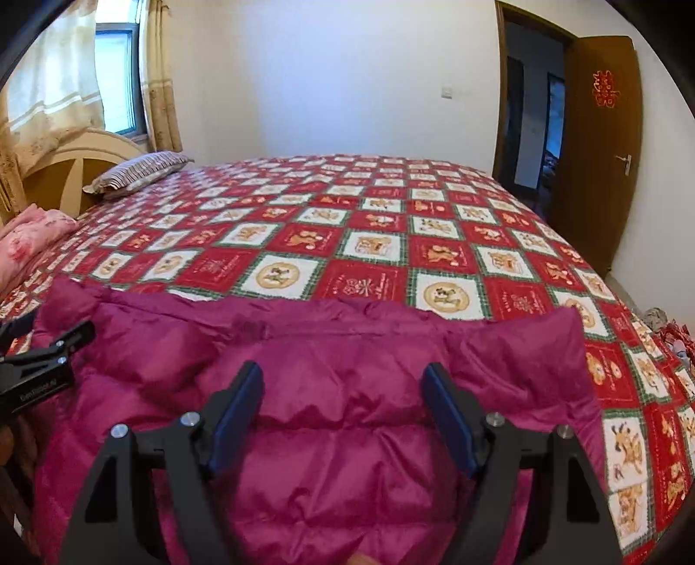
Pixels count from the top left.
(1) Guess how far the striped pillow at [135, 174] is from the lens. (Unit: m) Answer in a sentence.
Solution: Seen from the camera, the striped pillow at [135, 174] lies at a depth of 0.893 meters.
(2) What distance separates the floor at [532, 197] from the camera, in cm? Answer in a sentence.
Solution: Relative to the camera, the floor at [532, 197] sits at a depth of 295.6 centimeters.
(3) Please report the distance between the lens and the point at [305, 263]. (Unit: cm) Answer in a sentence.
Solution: Along the camera's viewing axis, the point at [305, 263] is 31.8 centimeters out.
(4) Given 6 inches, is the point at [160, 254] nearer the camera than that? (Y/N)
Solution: N.
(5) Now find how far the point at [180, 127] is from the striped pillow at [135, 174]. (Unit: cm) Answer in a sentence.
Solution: A string stretched from the striped pillow at [135, 174] to the point at [180, 127] would measure 83.2 centimeters.
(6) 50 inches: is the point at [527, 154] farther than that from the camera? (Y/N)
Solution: Y.
